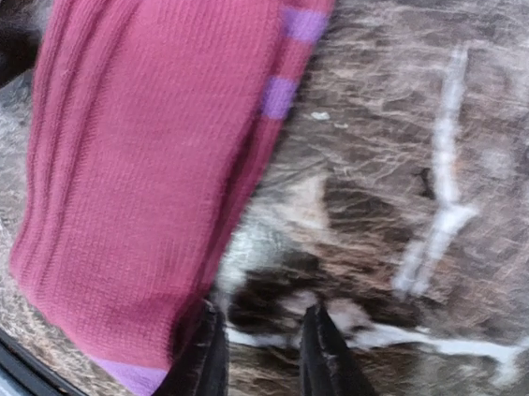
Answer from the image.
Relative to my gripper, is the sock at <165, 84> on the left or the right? I'd say left.
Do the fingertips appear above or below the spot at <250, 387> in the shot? The fingertips appear above the spot at <250, 387> in the shot.
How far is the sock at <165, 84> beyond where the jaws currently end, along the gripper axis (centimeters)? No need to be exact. Around 3cm to go.
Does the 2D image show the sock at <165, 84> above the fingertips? Yes.
